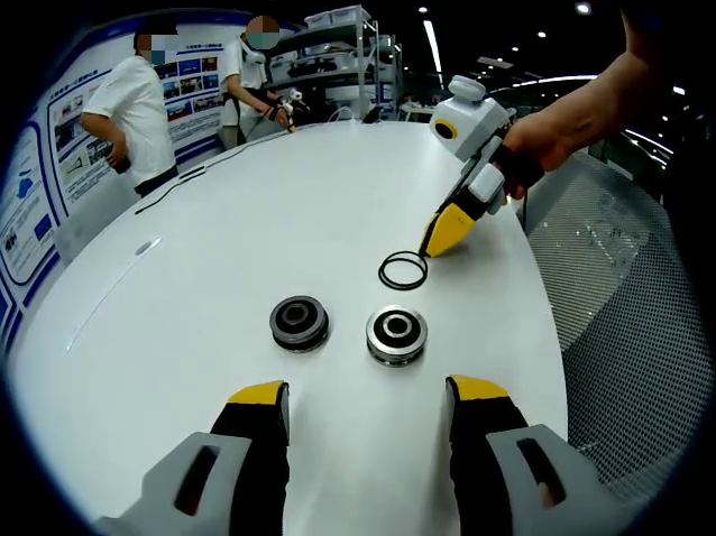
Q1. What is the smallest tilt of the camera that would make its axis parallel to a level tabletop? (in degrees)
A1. 41 degrees

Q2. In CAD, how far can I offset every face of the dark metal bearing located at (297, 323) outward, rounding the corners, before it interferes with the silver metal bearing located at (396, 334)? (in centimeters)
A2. 2.8 cm

